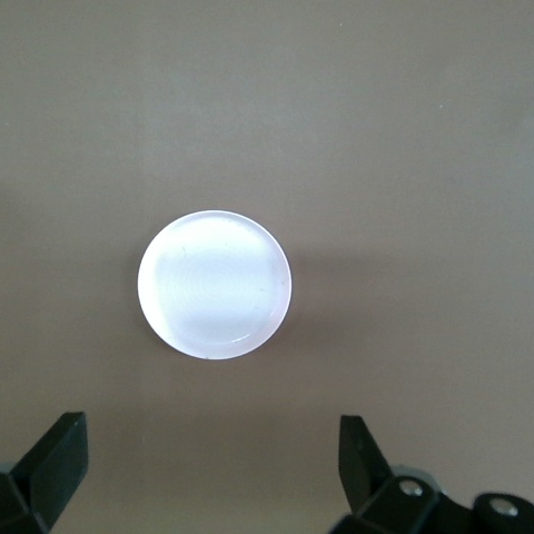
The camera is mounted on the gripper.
Estimate the straight-line distance from the gripper tips to the point @ x=214, y=284. (Unit: m) A rough figure will do.
=> About 0.38 meters
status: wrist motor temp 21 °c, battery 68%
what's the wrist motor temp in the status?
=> 21 °c
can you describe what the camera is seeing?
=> a round, shiny white object sits on a plain grey-brown surface. two black gripper fingers poke in from the bottom corners, and the one on the right has visible screws. there are soft shadows and some glare on the surface.
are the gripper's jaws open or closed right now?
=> the jaws are open, with a wide gap between them.
